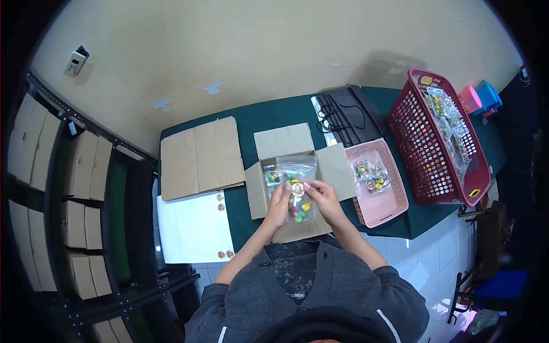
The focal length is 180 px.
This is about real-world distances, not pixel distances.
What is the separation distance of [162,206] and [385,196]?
972 mm

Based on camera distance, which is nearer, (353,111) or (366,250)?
(366,250)

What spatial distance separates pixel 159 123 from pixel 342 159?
0.86 metres

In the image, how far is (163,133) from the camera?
2.541 feet

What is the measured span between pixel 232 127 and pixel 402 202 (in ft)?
2.63

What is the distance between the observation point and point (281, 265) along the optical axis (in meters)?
0.30

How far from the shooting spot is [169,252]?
610 mm

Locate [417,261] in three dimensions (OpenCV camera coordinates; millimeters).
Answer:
(1450, 905, 1198)

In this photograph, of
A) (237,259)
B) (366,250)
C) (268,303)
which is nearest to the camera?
(268,303)

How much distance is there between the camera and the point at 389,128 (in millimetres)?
697

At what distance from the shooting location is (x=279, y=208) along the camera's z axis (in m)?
0.40

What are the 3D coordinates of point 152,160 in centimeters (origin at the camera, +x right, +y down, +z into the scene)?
(-86.5, -9.4, 98.4)

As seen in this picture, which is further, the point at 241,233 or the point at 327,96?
the point at 327,96

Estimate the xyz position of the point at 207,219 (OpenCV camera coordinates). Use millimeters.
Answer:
(-287, 184, 660)

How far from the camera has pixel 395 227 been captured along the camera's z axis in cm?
58.1

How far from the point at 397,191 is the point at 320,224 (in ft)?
1.37

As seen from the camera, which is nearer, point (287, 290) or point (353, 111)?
point (287, 290)

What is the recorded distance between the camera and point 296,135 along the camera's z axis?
60.4 cm

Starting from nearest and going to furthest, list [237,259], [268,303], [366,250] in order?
[268,303] → [366,250] → [237,259]

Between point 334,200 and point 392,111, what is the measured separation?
0.58m

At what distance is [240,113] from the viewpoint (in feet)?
2.53

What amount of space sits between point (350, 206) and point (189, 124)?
826mm

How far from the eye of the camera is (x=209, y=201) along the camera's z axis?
0.68 meters
